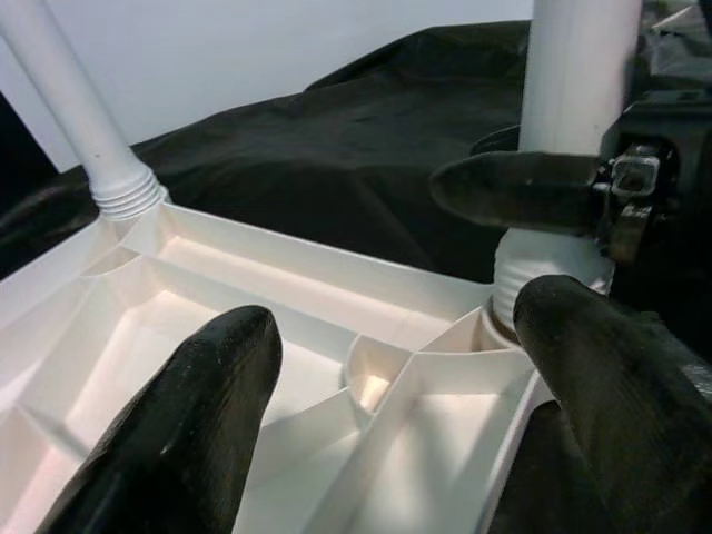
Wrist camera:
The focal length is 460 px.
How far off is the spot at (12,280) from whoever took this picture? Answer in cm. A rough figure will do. Approx. 30 centimeters
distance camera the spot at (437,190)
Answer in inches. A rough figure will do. Approx. 7 inches
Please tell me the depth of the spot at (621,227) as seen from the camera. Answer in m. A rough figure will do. Approx. 0.14 meters
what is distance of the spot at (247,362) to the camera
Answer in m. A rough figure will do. Approx. 0.08 meters
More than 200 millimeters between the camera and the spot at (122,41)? Yes
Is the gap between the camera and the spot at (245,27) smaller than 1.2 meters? Yes
